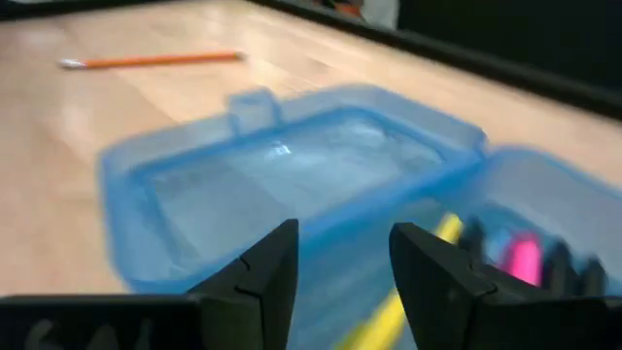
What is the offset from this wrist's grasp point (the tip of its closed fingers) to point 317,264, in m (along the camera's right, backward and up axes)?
(-0.008, -0.046, -0.025)

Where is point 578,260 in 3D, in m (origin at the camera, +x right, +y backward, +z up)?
(0.140, -0.164, -0.044)

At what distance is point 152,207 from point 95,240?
31mm

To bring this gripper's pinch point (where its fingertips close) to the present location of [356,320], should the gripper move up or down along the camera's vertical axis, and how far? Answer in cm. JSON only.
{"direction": "down", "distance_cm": 4.4}

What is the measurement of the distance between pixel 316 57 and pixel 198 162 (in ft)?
0.751

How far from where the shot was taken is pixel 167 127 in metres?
0.247

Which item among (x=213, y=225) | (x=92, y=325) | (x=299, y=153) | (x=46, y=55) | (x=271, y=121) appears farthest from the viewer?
(x=46, y=55)

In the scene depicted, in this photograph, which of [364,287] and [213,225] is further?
[213,225]

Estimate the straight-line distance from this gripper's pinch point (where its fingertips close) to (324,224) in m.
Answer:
0.064

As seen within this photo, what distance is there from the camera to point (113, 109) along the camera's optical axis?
0.264 meters

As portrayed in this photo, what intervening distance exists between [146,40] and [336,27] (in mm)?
263

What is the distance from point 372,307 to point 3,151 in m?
0.262

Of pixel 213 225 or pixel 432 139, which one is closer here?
pixel 213 225

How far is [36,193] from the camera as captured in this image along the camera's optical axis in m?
0.187

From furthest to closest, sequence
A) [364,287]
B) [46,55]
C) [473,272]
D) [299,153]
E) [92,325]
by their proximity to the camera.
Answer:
[46,55]
[299,153]
[364,287]
[473,272]
[92,325]

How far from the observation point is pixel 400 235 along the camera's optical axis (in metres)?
0.093

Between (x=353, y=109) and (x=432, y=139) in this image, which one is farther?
(x=353, y=109)

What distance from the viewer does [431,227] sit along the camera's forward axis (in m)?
0.177

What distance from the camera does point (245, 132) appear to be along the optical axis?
0.244 metres

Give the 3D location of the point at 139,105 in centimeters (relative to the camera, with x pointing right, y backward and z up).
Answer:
(-15.0, -27.2, 6.1)

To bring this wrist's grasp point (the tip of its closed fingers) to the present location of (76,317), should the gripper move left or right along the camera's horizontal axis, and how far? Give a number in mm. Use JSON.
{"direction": "left", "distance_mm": 37}

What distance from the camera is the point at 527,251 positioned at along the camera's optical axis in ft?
0.504

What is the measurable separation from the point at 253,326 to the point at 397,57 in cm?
40.2

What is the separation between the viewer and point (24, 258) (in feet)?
0.507

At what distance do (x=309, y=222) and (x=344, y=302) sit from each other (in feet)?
0.156

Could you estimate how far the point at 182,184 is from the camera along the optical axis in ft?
0.642

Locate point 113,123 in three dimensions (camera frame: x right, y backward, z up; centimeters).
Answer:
(-15.8, -24.8, 4.1)
